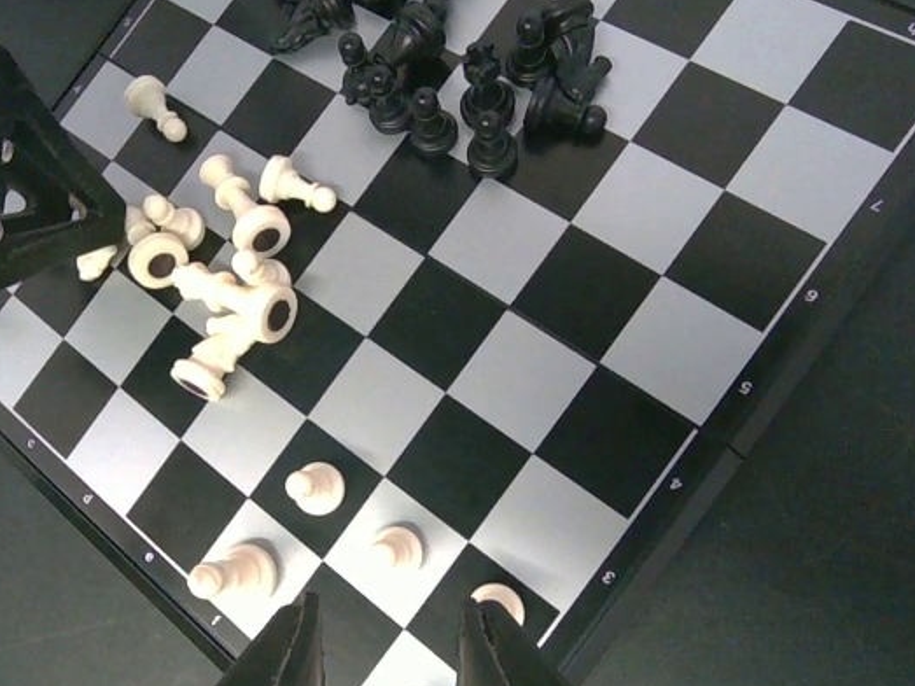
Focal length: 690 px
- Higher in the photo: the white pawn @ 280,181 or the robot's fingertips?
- The white pawn @ 280,181
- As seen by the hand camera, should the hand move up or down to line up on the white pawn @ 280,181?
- Up
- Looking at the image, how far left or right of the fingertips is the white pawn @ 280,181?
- Left: 3.4 cm
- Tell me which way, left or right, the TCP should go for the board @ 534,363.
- Right
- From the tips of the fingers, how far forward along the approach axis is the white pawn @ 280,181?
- 15.9 cm
